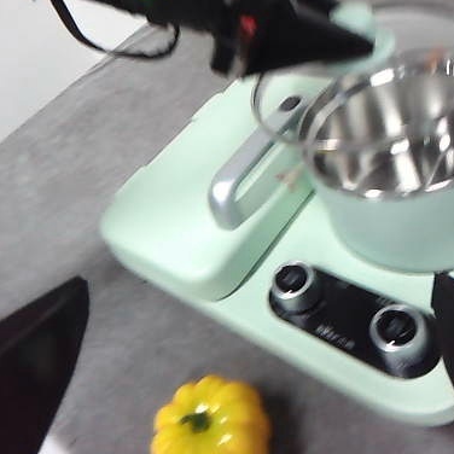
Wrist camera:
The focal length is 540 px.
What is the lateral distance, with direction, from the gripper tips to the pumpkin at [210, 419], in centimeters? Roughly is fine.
Left by 3 centimeters
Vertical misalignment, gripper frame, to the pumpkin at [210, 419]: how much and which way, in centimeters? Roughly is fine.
Down by 22 centimeters
